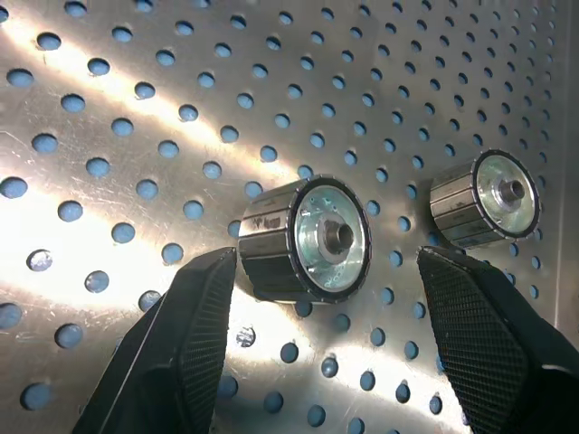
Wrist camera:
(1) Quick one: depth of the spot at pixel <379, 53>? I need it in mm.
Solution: about 197 mm
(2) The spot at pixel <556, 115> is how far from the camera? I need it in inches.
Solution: about 10.1 in
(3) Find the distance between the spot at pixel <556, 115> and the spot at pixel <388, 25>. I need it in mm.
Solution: about 149 mm
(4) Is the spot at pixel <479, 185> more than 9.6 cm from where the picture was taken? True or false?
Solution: true
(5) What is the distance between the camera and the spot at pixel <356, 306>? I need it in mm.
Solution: about 152 mm
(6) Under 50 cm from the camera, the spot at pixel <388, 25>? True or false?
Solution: true
